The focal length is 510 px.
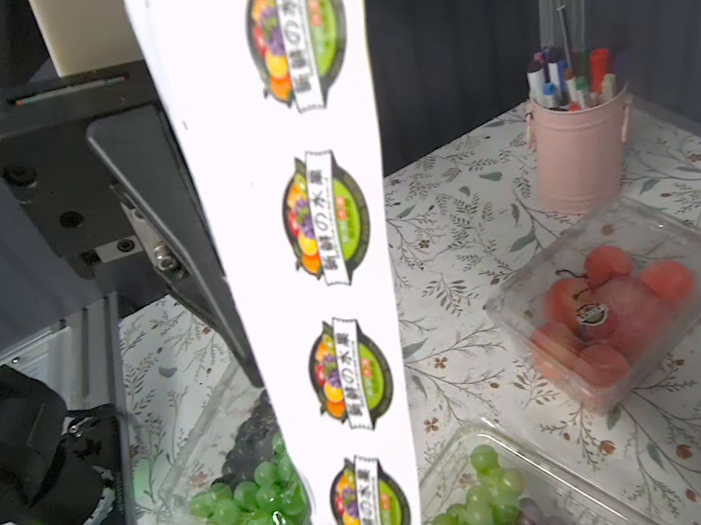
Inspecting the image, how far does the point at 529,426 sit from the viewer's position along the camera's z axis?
1.263ft

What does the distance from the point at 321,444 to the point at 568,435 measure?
331 mm

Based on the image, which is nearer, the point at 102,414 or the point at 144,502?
the point at 144,502

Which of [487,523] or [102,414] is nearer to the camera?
[487,523]

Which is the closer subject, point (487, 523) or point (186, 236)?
point (186, 236)

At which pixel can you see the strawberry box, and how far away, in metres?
[608,317], 0.367 metres

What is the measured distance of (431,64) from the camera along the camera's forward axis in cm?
74.0

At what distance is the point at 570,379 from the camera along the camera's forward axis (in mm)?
347

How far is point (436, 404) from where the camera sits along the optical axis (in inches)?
17.03

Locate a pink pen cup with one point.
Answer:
(577, 144)

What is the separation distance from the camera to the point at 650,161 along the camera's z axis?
1.833 feet

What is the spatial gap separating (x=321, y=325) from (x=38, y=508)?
17.56 inches

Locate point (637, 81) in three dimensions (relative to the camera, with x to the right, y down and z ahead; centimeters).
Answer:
(40.1, -23.4, 68.1)

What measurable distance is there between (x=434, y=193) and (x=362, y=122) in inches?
23.16

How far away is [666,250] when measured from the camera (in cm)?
45.9

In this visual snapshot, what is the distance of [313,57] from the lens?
0.08m

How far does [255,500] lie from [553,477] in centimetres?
22.5

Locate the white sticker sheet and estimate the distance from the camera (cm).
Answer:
(303,230), 9.3 cm

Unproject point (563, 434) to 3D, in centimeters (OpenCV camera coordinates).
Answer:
(16.9, 12.7, 37.0)

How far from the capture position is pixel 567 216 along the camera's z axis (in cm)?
54.3
